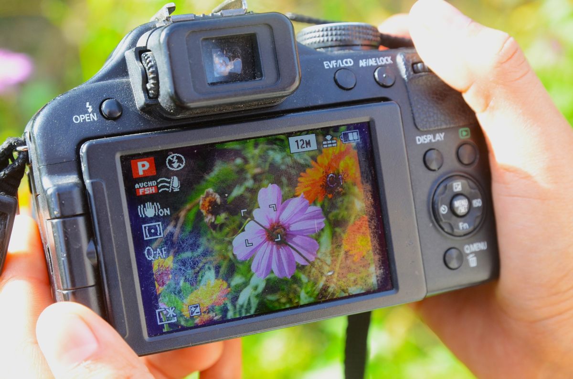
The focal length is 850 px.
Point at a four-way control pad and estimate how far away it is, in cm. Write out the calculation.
Pixel: (458, 205)
Edge pixels: (456, 175), (459, 236)
Size in the image = sqrt((459 - 456)^2 + (236 - 175)^2) = 61 px
Actual size: about 1.6 cm
Depth = focal length * actual size / size in the image = 850 * 1.6 / 61 = 22.3 cm
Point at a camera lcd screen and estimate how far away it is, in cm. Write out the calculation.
Pixel: (254, 225)
Edge pixels: (134, 248), (380, 205)
Size in the image = sqrt((380 - 134)^2 + (248 - 205)^2) = 250 px
Actual size: about 6.1 cm
Depth = focal length * actual size / size in the image = 850 * 6.1 / 250 = 20.7 cm
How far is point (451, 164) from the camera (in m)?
0.225
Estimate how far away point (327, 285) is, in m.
0.213
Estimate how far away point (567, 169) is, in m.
0.224
